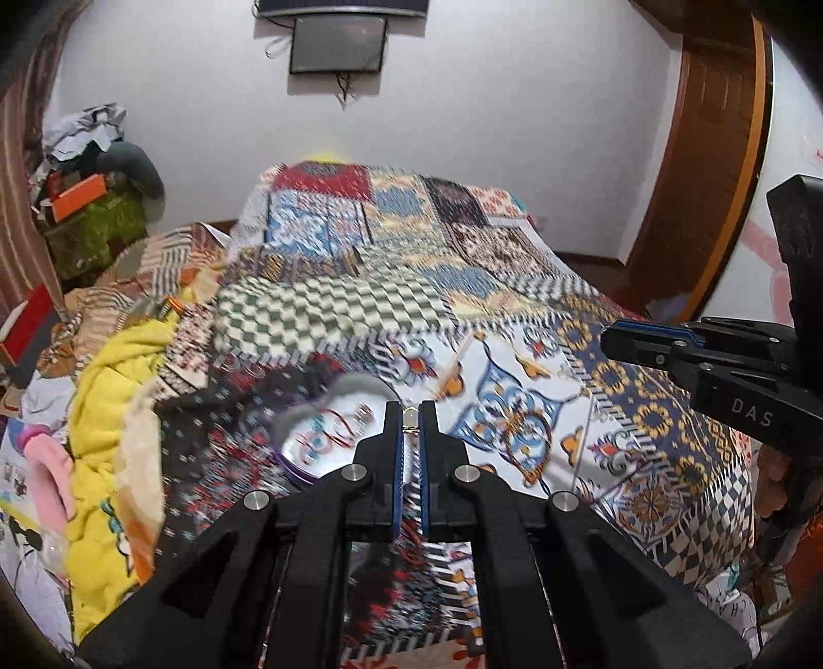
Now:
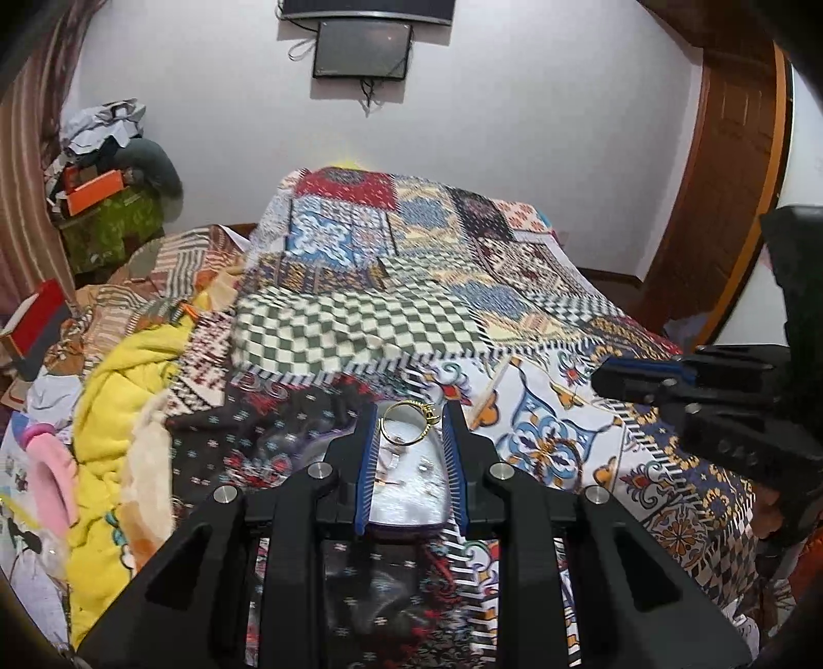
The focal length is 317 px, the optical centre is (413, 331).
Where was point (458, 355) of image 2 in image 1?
[424, 331]
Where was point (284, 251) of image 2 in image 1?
[263, 244]
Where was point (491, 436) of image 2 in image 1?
[457, 406]
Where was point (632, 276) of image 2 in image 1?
[614, 259]
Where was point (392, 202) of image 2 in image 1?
[367, 192]
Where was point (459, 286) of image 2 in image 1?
[429, 269]
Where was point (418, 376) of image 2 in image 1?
[385, 351]
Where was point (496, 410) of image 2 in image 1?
[461, 381]
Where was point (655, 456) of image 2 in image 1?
[622, 425]
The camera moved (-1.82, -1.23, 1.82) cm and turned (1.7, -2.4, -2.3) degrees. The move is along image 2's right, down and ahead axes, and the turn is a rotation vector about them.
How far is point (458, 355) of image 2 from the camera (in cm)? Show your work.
In image 1: (424, 331)
Lens distortion: small
Without the rotation = (424, 331) rotated by (-1.7, 2.4, 2.3) degrees = (437, 341)
Shift in x = 437 − 458 = -21 px
Pixels from centre = 437 − 413 = 24 px
Depth = (focal length × move right − pixels from centre × move ahead) ÷ shift = (317 × (-1.82) − 24 × 1.82) ÷ (-21) = (-576.94 − 43.68) ÷ (-21) = -620.62 ÷ (-21) = 29.6 cm
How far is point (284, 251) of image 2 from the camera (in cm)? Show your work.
In image 1: (263, 244)
Lens distortion: too large to triangulate
Depth by eye ≈ 49.7 cm
